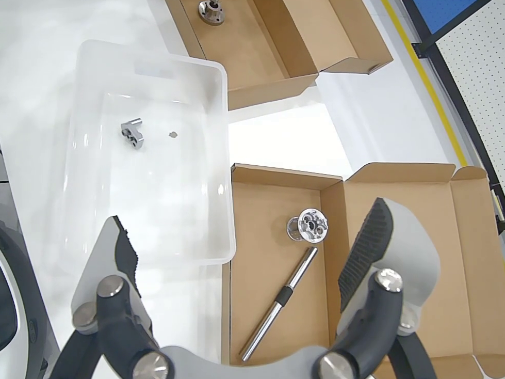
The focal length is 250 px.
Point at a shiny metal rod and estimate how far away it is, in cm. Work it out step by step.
Location: (286, 292)
Edge pixels: (242, 359), (315, 247)
Apparent span = sqrt((315 - 242)^2 + (359 - 247)^2) = 134 px
Real span: about 21.4 cm
Depth = focal length * real span / apparent span = 250 * 21.4 / 134 = 39.9 cm
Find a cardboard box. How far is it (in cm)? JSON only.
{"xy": [465, 332], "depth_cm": 38.6}
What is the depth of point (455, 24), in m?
1.561
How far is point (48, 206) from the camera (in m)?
0.336
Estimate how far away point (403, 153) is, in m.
1.495
